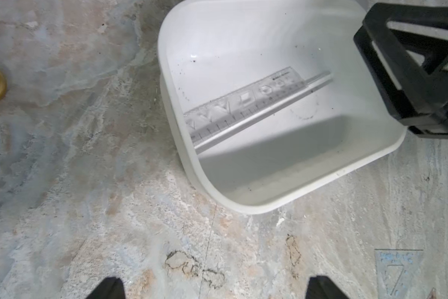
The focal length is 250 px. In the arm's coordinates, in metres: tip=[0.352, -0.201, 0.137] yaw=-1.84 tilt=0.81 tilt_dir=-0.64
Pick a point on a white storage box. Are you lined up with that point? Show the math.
White storage box: pixel (229, 40)
Where the gripper would land, going straight down: (161, 252)
Error right in the image ≈ 0.056 m
Error up in the image ≈ 0.192 m
Image right, in the arm's axes = (cos(yaw), sin(yaw)) = (cos(-1.84), sin(-1.84)) = (-0.266, -0.964)
Image up, in the arm's axes = (-sin(yaw), cos(yaw)) = (0.964, -0.266)
Move = error right * image right + error up * image up = 0.056 * (-0.266, -0.964) + 0.192 * (0.964, -0.266) = (0.170, -0.105) m
Target = tip + move = (0.352, -0.201) + (0.170, -0.105) = (0.522, -0.306) m
Distance to move = sqrt(0.170^2 + (-0.105)^2) = 0.200 m
Lined up (within 0.02 m)? 0.200 >= 0.02, so no
